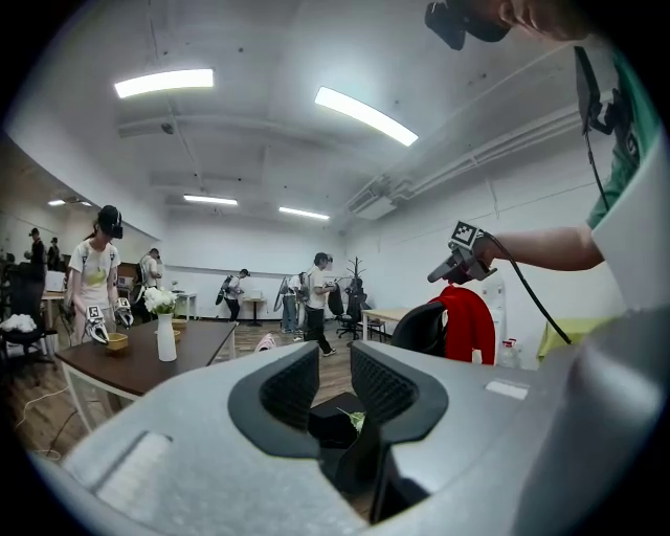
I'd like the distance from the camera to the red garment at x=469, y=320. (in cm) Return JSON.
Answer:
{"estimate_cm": 28.2}
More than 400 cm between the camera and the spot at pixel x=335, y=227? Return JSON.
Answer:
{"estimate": true}
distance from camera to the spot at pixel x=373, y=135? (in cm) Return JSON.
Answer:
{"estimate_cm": 214.7}
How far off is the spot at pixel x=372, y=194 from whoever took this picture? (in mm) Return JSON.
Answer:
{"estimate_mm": 2963}
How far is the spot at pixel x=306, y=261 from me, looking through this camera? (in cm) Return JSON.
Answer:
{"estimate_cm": 509.9}
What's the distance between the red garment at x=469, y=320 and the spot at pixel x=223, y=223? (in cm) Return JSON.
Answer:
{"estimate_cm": 542.7}
